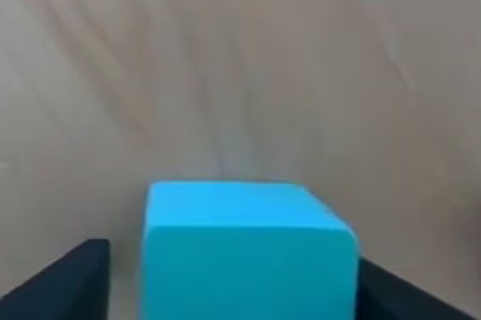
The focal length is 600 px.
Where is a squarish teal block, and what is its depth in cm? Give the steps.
Location: (249, 252)
Endpoints: (142, 302), (352, 302)
Span in pixels = 352 - 142 = 210 px
True span: about 2.8 cm
Distance from the camera = focal length * true span / span in pixels = 600 * 2.8 / 210 = 8.0 cm
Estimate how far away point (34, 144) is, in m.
0.122
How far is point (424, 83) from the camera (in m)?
0.116
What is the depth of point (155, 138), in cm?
12.0
